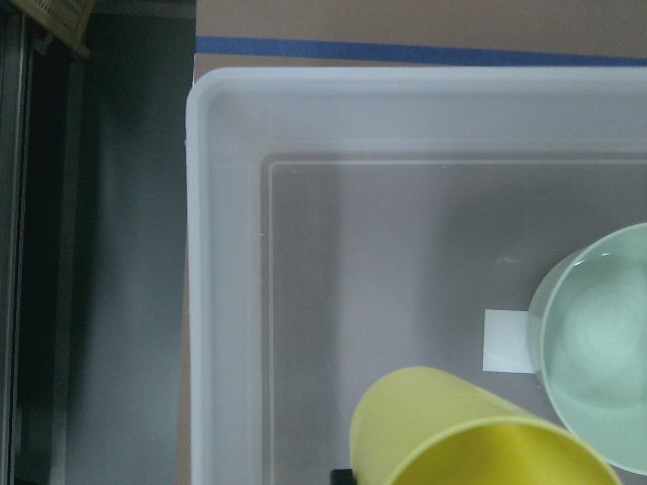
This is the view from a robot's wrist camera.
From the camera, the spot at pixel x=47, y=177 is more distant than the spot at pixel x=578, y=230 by 31.2 inches.
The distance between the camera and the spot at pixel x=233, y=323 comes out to 8.9 inches.
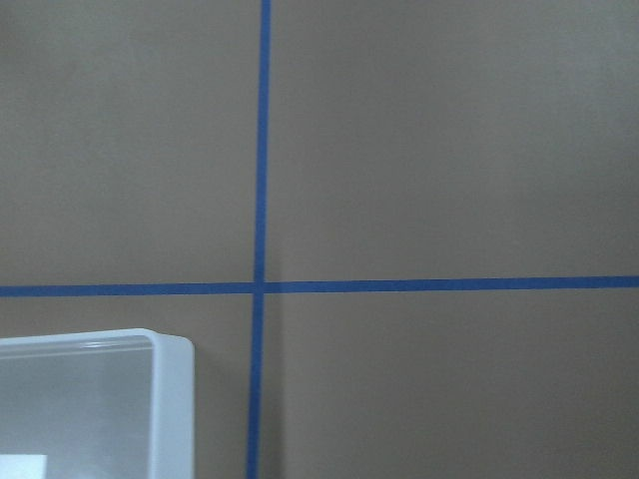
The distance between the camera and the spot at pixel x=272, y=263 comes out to 16.6 inches.
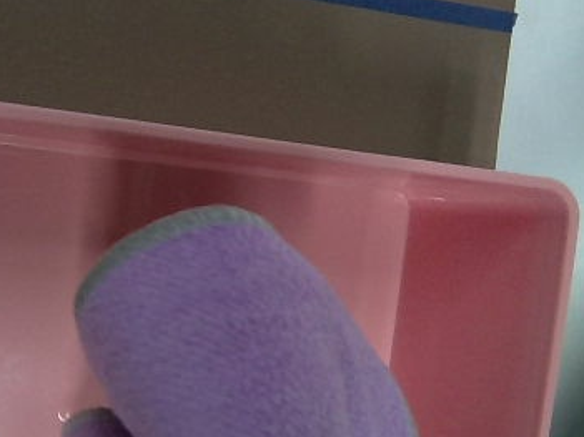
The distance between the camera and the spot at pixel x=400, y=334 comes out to 14.9 inches.
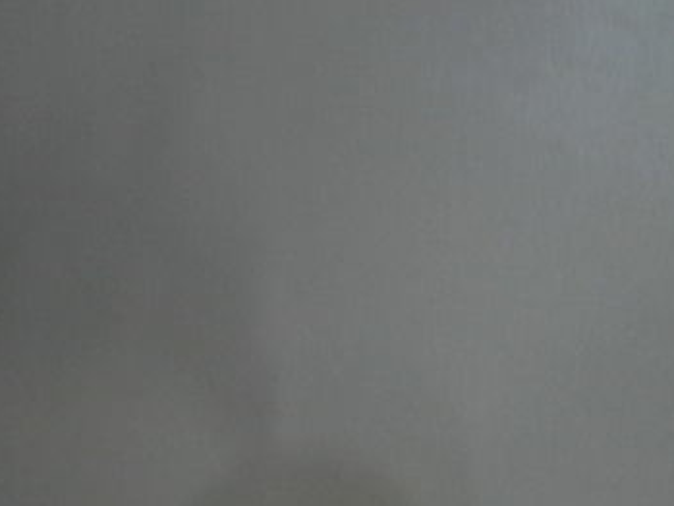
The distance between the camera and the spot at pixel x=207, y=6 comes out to 9.5 inches.
